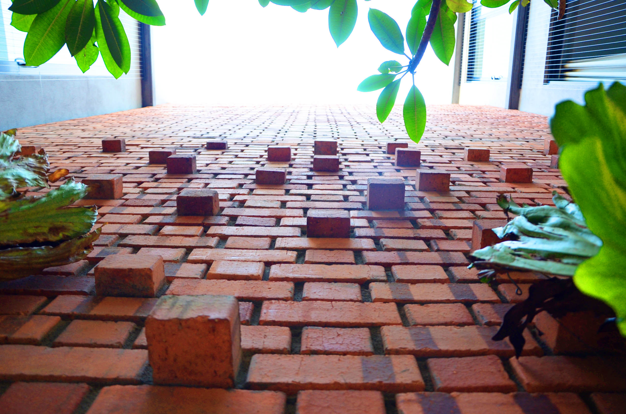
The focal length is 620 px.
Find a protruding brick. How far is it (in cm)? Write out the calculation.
Location: (194, 340)
Edges: (146, 331), (239, 349)
Span in the image = sqrt((239 - 146)^2 + (349 - 331)^2) = 95 px
Actual span: about 11.0 cm
Depth = focal length * actual span / span in the image = 620 * 11.0 / 95 = 71.8 cm
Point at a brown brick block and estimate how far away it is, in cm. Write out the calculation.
Location: (333, 373)
Edges: (248, 371), (420, 374)
Span in the image = sqrt((420 - 248)^2 + (374 - 371)^2) = 172 px
Actual span: about 20.4 cm
Depth = focal length * actual span / span in the image = 620 * 20.4 / 172 = 73.5 cm
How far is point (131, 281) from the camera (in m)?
0.914
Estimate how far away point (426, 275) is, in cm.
100.3
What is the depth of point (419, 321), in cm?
85.7
